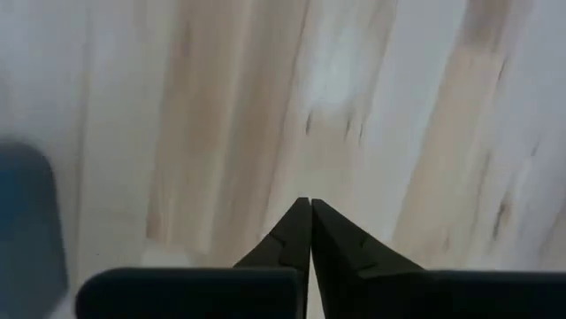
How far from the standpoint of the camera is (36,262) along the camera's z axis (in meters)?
0.196

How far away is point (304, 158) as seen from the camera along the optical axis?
0.196 meters

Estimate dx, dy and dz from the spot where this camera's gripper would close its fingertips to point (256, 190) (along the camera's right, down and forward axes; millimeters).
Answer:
(-29, 2, 89)

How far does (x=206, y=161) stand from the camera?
191mm

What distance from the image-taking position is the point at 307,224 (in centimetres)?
8.1

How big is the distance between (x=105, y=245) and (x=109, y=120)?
0.284ft

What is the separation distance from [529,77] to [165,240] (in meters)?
0.275

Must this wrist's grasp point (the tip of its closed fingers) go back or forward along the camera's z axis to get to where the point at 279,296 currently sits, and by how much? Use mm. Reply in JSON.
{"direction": "back", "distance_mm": 74}

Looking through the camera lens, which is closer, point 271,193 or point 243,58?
point 243,58

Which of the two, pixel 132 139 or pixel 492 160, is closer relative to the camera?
pixel 132 139

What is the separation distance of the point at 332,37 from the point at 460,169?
0.131 metres

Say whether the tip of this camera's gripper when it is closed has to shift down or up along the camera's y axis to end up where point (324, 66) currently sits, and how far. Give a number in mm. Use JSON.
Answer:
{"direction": "up", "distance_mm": 78}

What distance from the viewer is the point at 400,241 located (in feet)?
0.712

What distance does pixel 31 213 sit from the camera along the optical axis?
0.618ft

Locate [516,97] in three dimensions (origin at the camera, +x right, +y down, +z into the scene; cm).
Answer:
(16.1, -4.4, 19.9)

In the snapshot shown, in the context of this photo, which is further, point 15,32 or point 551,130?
point 551,130

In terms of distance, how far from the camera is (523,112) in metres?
0.202

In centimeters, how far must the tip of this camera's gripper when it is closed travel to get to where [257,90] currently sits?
10.1

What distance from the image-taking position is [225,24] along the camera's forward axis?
0.569 feet

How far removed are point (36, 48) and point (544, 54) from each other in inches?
12.64

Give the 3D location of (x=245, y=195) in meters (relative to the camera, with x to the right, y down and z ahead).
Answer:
(-0.026, 0.024, 0.199)

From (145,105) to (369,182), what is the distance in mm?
157

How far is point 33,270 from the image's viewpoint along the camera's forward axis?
196 millimetres

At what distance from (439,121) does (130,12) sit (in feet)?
0.683

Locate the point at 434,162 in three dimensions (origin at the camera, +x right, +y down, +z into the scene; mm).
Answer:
(107, 1, 205)
